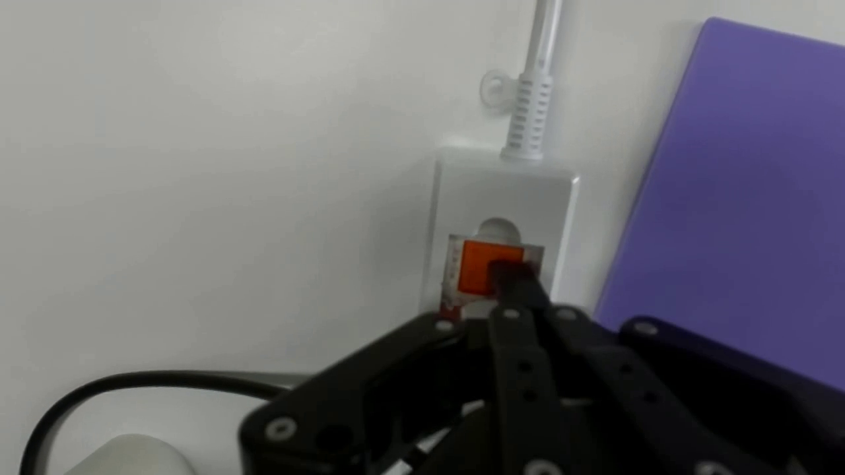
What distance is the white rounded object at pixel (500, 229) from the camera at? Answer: Roughly 0.163 m
